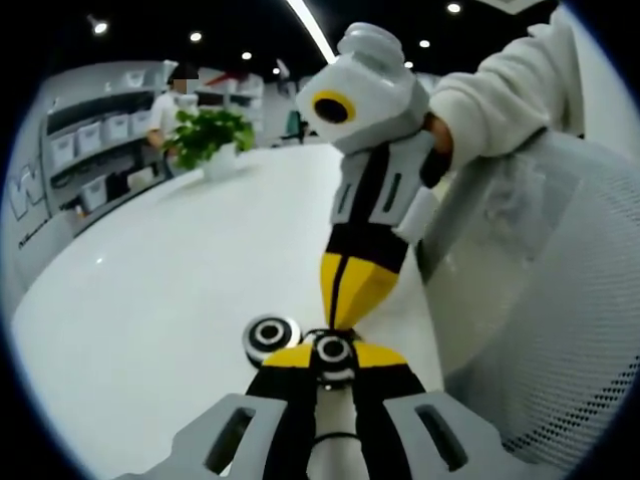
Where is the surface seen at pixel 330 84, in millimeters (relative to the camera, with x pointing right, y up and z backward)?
(5, 89, -98)

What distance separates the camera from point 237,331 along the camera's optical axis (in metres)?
0.16

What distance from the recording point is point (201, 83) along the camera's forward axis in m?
2.48

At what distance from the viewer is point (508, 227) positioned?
0.13 m

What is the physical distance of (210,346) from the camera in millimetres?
143

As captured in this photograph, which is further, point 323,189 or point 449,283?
point 323,189

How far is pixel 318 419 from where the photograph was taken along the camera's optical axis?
0.314 ft

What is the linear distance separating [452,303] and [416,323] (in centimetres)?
4.9

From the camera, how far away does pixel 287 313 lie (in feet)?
0.58

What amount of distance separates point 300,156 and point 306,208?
78.0 centimetres

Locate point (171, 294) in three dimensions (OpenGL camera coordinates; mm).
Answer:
(-173, -61, -197)

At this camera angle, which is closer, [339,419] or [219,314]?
[339,419]

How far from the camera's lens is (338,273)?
0.442ft

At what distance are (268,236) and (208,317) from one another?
0.15m

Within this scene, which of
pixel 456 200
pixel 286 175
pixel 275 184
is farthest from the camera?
pixel 286 175

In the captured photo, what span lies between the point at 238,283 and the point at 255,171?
0.68 m

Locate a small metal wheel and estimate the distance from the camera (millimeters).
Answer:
(334,353), 120 millimeters

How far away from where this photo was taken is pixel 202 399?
10.1cm
